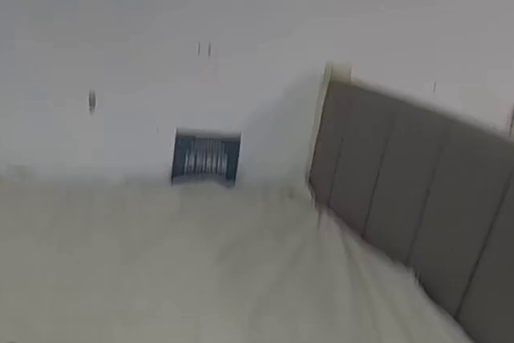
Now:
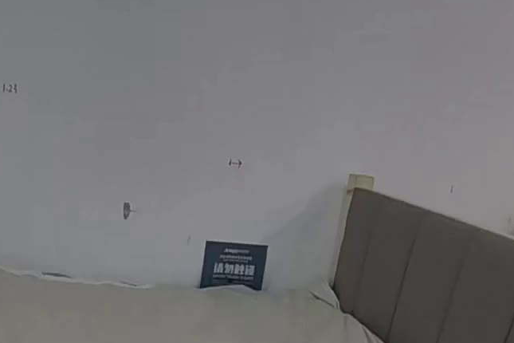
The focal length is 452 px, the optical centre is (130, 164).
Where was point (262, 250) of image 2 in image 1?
[235, 141]
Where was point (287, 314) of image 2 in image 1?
[259, 211]
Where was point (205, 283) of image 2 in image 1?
[175, 177]
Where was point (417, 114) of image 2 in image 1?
[399, 6]
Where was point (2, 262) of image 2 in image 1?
out of view
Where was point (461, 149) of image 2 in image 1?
[444, 46]
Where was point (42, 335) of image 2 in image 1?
[0, 232]
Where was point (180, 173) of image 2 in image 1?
[146, 62]
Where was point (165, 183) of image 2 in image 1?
[131, 73]
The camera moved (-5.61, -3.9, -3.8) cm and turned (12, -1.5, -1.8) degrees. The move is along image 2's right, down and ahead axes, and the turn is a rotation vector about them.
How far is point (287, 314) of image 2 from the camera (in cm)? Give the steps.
In image 1: (259, 211)
Lens distortion: too large to triangulate
Estimated depth ≈ 97.6 cm
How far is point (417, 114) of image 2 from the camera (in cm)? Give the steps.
In image 1: (399, 6)
Lens distortion: too large to triangulate
Estimated depth ≈ 118.1 cm
